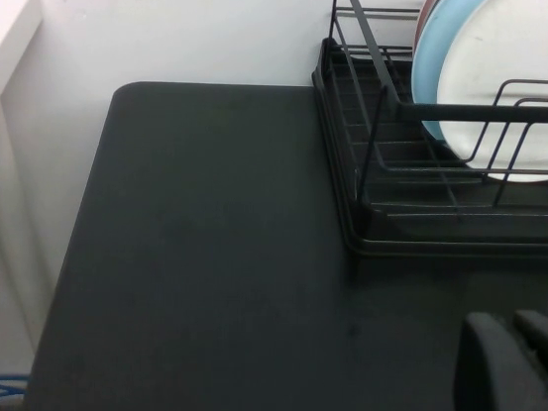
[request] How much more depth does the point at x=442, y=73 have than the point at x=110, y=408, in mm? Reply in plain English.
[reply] About 147 mm further away.
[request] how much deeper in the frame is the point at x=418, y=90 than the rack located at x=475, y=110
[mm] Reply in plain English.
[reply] Close to 110 mm.
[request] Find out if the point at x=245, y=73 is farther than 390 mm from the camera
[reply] yes
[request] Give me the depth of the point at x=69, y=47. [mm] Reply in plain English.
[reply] Maybe 650 mm.
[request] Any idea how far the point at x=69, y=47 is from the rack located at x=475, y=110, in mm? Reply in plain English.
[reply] It comes to 443 mm.
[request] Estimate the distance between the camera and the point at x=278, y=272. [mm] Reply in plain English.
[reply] The depth is 454 mm.
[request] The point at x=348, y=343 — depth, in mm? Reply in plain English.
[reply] 405 mm, roughly.
